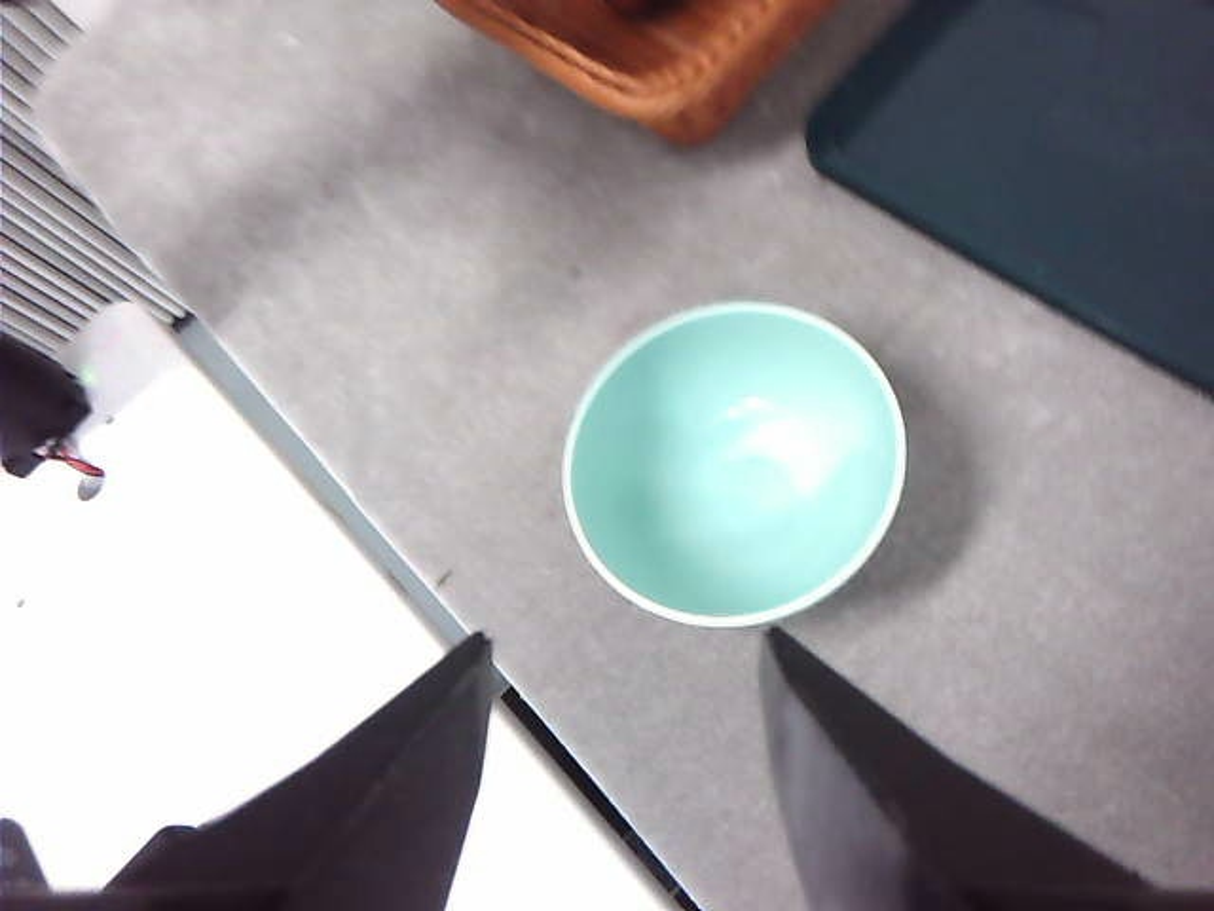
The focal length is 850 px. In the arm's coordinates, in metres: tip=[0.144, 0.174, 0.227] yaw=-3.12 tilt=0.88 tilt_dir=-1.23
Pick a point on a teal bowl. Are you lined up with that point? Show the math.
Teal bowl: pixel (735, 446)
Where the gripper would land if lowered vertically: (828, 786)
Gap right in the picture ≈ -0.024 m
Gap up in the picture ≈ 0.132 m
Picture right, in the arm's axes = (cos(yaw), sin(yaw)) = (cos(-3.12), sin(-3.12)) = (-1.000, -0.022)
Picture up, in the arm's axes = (-sin(yaw), cos(yaw)) = (0.022, -1.000)
Move = gap right × picture right + gap up × picture up = -0.024 × (-1.000, -0.022) + 0.132 × (0.022, -1.000) = (0.027, -0.131) m
New position = tip + move = (0.144, 0.174) + (0.027, -0.131) = (0.171, 0.043) m
Distance to move = √(0.027² + (-0.131)²) = 0.134 m
Lined up (within 0.02 m)? 0.134 ≥ 0.02, so no
